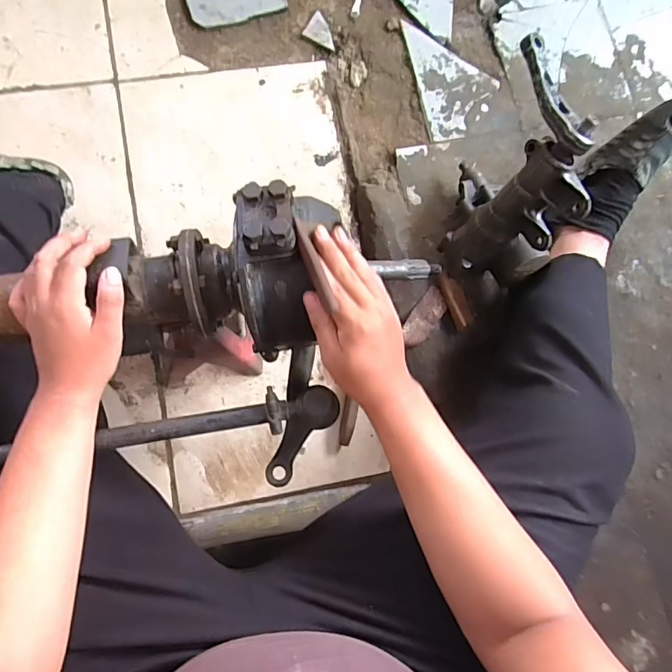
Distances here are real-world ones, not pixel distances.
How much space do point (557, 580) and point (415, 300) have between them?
0.503 metres

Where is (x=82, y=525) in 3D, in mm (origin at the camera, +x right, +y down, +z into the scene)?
(-237, 177, 427)

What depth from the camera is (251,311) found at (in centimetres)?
45.8

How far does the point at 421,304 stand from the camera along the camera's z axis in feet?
2.692

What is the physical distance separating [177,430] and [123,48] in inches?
30.81

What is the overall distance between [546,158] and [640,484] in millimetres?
599

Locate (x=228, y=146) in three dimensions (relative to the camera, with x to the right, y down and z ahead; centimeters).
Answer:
(-20.2, -35.4, 85.5)

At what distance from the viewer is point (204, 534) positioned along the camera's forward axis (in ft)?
2.079

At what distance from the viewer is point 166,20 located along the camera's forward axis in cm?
87.1

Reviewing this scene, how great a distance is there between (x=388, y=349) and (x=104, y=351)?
27.5 cm

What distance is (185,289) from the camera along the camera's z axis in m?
0.469

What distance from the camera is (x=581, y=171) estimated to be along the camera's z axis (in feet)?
2.610

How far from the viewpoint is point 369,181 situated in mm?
847

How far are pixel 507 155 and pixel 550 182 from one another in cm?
29.7

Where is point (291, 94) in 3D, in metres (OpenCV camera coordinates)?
(-0.085, -0.462, 0.876)

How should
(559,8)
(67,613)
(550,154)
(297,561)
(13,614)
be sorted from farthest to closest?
(559,8), (550,154), (297,561), (67,613), (13,614)

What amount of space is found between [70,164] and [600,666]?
99.9cm

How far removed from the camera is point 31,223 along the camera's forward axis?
2.321ft

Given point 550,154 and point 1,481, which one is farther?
point 550,154

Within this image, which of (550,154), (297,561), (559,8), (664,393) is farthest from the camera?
(559,8)

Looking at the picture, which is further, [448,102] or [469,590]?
[448,102]

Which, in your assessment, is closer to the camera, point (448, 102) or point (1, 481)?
point (1, 481)

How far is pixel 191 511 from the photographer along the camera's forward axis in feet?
2.527
